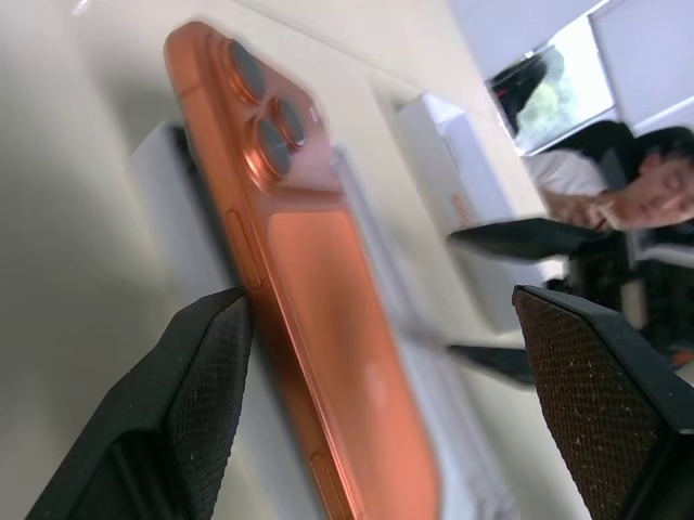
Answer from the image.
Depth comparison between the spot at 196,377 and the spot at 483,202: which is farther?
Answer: the spot at 483,202
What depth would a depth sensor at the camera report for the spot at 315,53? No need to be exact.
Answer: approx. 25 cm
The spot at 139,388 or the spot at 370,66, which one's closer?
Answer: the spot at 139,388
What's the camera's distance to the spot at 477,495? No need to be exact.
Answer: approx. 18 cm
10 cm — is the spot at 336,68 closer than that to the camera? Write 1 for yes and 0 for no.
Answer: 0
